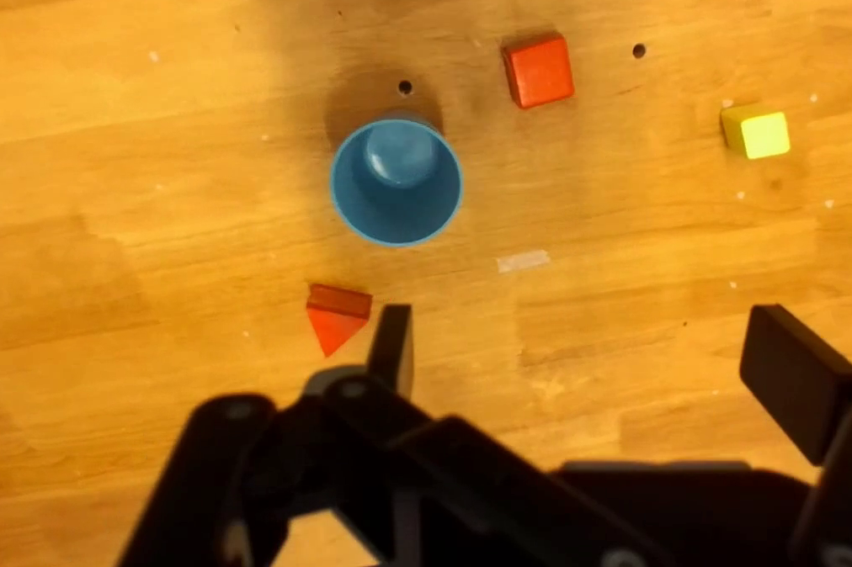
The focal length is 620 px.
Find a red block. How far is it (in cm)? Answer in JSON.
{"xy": [542, 71], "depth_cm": 41.5}
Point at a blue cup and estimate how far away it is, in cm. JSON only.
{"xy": [396, 182], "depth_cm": 46.9}
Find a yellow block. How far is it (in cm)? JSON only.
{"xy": [764, 135], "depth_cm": 44.4}
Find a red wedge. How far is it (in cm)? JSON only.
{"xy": [338, 315], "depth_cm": 48.2}
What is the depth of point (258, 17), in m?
0.426
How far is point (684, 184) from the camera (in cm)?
49.2
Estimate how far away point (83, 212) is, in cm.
47.6
